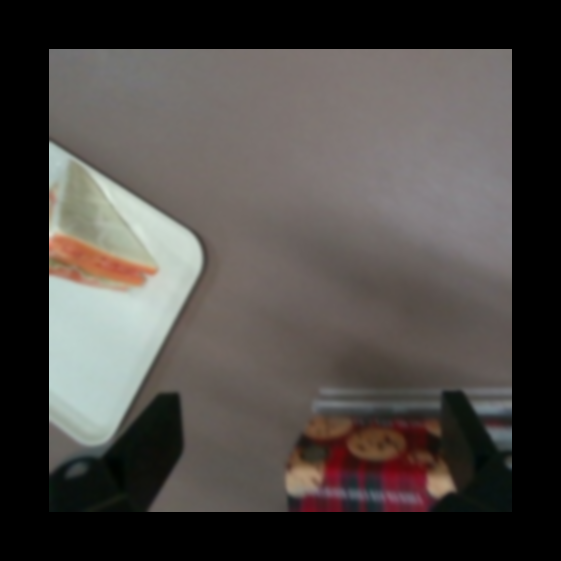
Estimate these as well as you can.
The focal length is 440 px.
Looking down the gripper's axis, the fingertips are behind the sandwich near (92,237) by 25.1 centimeters.
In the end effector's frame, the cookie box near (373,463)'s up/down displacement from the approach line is 13.1 centimeters down.
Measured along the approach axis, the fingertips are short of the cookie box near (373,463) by 15.7 centimeters.
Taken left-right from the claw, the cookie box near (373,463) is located 3.1 centimeters right.
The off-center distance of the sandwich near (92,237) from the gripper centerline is 22.1 centimeters left.
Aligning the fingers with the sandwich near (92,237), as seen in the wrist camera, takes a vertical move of 2.7 centimeters up.
